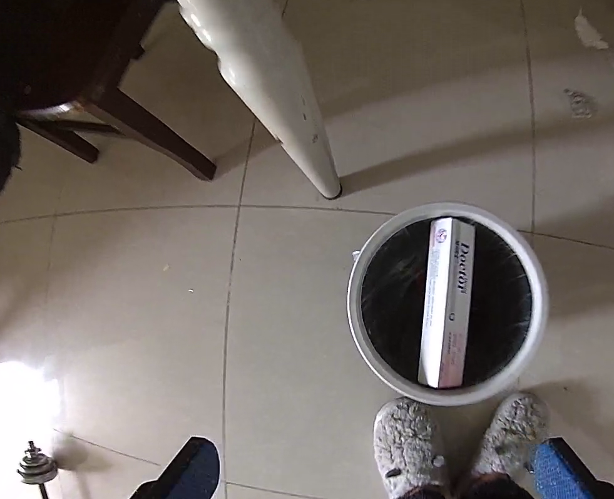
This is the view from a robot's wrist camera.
What is the distance between the camera and the long white box at <449, 303>?
A) 44.1 cm
B) 22.6 cm
C) 86.0 cm
A)
What is the distance between the camera and the white table leg at <270, 59>?
A) 16.4 cm
B) 101.2 cm
C) 30.1 cm
D) 55.2 cm
C)
What is the distance between the camera and the surface at <169, 41>?
A) 93.5 cm
B) 169.5 cm
A)
What is the distance between the camera and the surface at <340, 216>?
A) 21.3 cm
B) 75.5 cm
C) 40.1 cm
D) 142.0 cm
B)
What is the distance between the camera and the tiled floor at <134, 303>?
A) 40.7 cm
B) 82.7 cm
B)
What is the distance between the camera and the surface at <606, 364>?
A) 40.0 cm
B) 88.7 cm
C) 59.6 cm
C)
Guess how far the surface at <328, 360> is from the lens.
A) 33.3 cm
B) 154.8 cm
C) 71.8 cm
C)
is the surface at <74, 220> behind the surface at <266, 290> depth-wise
A) No
B) Yes
B)
